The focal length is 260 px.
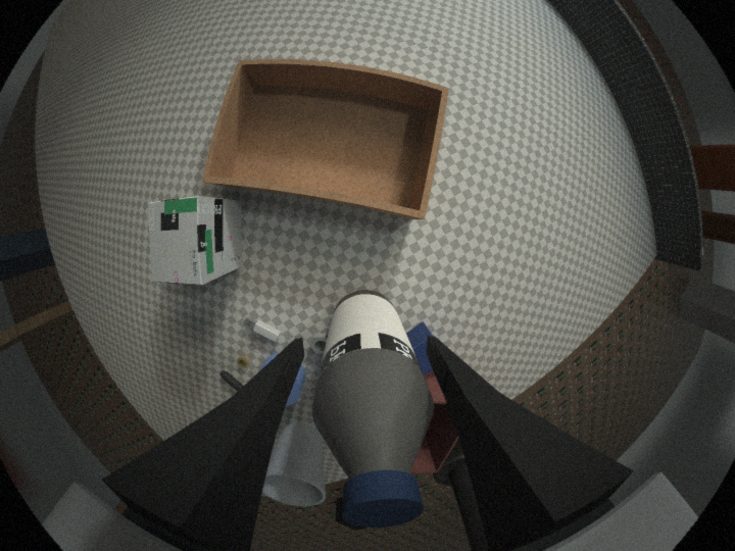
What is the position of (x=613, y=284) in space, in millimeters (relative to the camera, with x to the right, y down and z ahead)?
(378, 13, 264)

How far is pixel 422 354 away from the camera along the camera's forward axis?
0.744 feet

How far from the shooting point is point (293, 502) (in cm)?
20.7

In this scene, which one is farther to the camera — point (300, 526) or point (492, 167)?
point (300, 526)

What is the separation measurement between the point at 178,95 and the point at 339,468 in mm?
547

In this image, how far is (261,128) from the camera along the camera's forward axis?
20.4 centimetres

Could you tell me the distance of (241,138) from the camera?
205 mm

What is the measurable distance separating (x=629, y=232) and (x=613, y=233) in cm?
5.7

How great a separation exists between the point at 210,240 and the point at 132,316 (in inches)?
9.04

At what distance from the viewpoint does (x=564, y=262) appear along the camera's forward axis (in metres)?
0.251

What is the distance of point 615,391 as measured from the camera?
4.115ft

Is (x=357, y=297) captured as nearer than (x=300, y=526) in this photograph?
Yes

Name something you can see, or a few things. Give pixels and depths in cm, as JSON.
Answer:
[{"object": "cup", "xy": [299, 463], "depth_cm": 21.0}, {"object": "nut", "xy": [315, 345], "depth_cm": 25.1}, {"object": "box", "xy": [194, 239], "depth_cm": 15.3}, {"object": "tray", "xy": [329, 134], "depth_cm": 21.0}, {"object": "plug", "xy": [262, 329], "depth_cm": 24.0}, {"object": "bottle", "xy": [373, 410], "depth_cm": 9.8}]

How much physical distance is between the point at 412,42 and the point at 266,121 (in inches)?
7.03

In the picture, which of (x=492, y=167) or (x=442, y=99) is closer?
(x=442, y=99)

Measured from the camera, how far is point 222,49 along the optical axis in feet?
0.584

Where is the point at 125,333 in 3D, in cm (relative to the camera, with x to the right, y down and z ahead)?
(-35.4, 8.4, 24.7)

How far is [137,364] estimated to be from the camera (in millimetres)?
258
